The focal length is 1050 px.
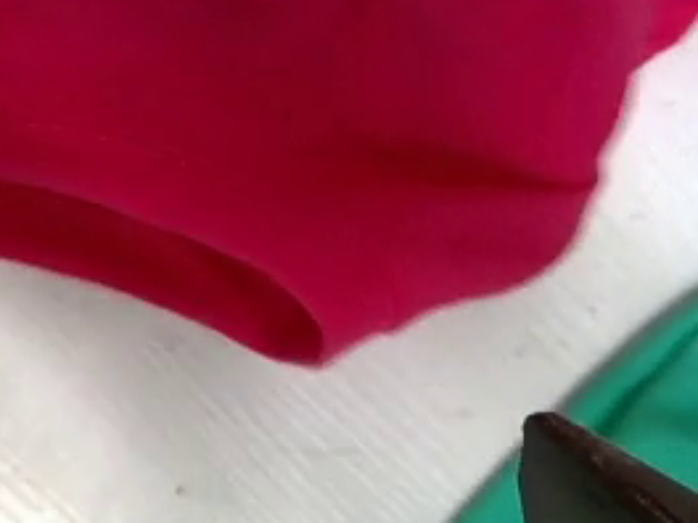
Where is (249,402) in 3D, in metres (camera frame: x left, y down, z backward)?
(0.025, 0.035, -0.257)

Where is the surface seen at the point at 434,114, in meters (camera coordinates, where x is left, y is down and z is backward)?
(-0.017, -0.029, -0.215)

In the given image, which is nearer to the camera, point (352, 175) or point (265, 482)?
point (352, 175)

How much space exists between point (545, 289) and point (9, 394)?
0.136 metres

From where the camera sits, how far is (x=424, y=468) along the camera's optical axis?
0.269m

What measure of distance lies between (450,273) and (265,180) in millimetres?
46

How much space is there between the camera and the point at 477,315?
0.877 ft

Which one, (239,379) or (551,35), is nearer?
(551,35)

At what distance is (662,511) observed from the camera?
4.14 inches

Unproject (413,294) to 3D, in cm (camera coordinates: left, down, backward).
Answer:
(-1.4, 0.7, -22.8)

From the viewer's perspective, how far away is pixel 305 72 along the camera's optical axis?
0.215 m

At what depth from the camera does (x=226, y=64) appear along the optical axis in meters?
0.214

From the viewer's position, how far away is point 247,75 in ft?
0.704

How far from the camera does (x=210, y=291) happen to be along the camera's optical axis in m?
0.229

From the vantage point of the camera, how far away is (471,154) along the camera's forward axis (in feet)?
0.720

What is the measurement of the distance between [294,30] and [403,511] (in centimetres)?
12.7

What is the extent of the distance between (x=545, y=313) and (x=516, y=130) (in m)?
0.070

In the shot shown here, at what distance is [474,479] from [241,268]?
0.092 m

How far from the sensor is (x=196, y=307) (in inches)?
9.08
